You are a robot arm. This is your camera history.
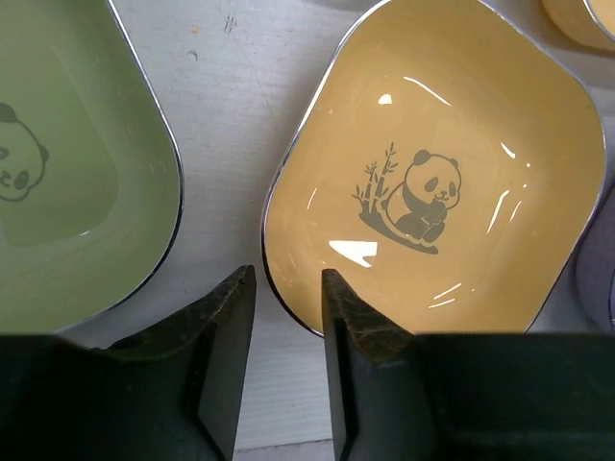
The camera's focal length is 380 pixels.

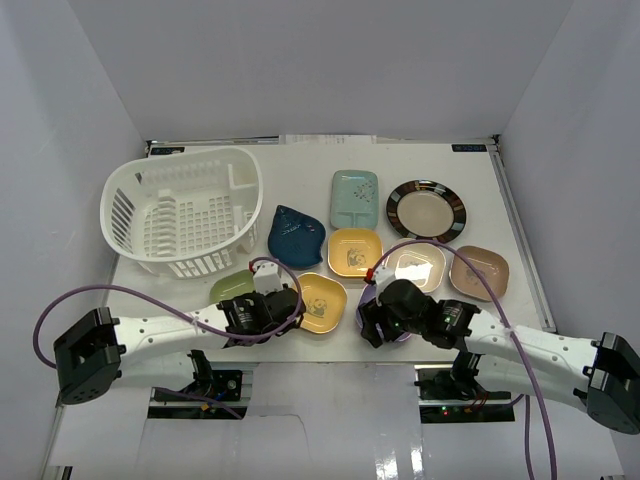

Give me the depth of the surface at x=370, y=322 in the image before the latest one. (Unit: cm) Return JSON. {"answer_cm": 9.0}
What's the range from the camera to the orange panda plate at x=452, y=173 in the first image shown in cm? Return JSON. {"answer_cm": 19.2}
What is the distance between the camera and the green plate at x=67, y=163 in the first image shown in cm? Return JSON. {"answer_cm": 14.8}
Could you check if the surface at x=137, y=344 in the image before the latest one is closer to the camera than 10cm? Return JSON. {"answer": true}
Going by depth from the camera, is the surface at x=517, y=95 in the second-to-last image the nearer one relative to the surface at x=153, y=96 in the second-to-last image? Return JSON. {"answer": false}
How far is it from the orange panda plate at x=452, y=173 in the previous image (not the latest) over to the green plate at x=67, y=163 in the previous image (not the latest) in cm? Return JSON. {"answer_cm": 17.5}
